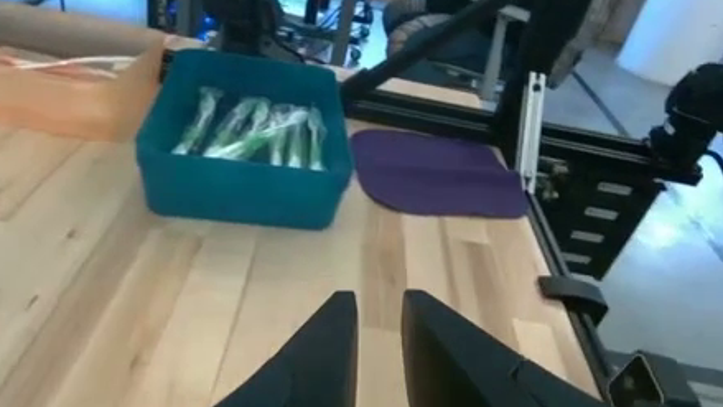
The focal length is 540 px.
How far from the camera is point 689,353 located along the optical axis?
182.1 cm

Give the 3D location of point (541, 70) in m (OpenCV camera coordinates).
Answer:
(0.221, -0.164, 0.675)

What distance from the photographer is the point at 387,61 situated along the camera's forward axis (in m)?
0.685

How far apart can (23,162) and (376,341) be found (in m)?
0.370

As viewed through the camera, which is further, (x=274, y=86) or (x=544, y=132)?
(x=544, y=132)

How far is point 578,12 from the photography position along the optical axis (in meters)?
0.648

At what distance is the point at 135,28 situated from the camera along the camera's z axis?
693 mm

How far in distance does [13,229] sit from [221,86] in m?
0.307

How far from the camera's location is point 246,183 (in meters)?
0.443

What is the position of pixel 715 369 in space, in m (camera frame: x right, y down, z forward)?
(1.164, 0.549, 1.776)

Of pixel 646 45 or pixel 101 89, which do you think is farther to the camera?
pixel 646 45

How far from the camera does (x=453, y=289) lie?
18.33 inches

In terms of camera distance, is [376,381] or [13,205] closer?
[376,381]

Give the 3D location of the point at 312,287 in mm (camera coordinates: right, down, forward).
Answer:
(-41, 68, 430)

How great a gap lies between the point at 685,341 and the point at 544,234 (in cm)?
165.7

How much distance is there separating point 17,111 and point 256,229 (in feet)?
0.946

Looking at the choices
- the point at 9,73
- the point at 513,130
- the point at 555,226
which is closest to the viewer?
the point at 9,73

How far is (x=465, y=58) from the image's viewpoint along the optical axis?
6.971 feet

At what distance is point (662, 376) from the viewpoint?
0.350 metres

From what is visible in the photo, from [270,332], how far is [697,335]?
201.0 cm

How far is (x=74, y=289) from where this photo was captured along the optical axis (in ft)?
1.234

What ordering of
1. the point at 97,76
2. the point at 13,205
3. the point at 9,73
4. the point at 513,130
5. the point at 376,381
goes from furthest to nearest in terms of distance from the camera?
the point at 513,130 → the point at 97,76 → the point at 9,73 → the point at 13,205 → the point at 376,381

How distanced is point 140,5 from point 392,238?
11.470ft
